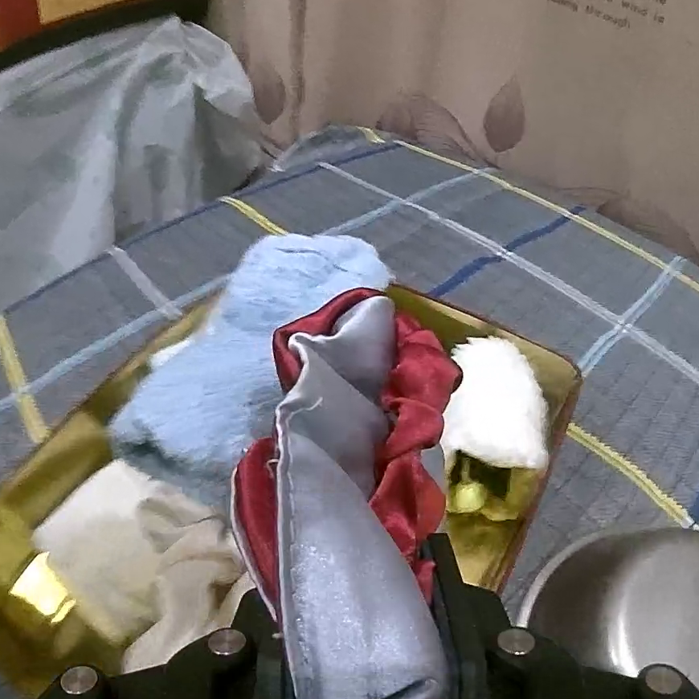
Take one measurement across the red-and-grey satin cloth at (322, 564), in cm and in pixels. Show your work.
Real span ≈ 3.6 cm
Edges: (247, 562), (432, 568)
Apparent span = √((432 − 247)² + (568 − 562)²) = 185 px
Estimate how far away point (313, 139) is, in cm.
49.7
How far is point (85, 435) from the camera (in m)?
0.19
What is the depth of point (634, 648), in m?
0.14
